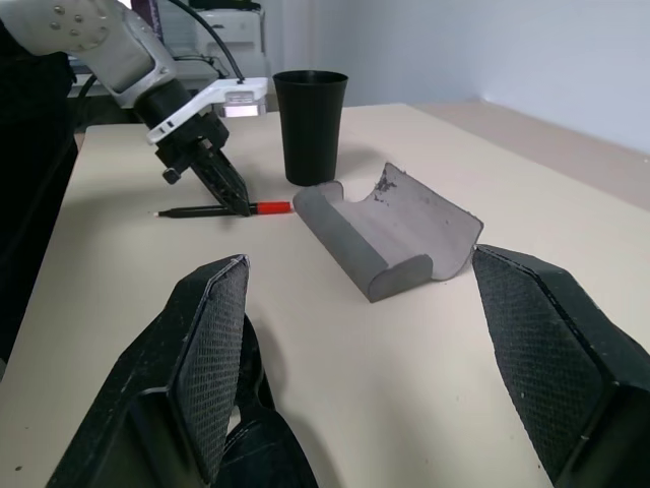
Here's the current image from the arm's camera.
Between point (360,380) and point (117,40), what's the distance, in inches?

12.6 inches

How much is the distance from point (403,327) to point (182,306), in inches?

8.8 inches

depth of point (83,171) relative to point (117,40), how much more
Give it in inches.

7.9 inches

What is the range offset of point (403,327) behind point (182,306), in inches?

8.0 inches

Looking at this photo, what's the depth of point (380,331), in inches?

10.7 inches

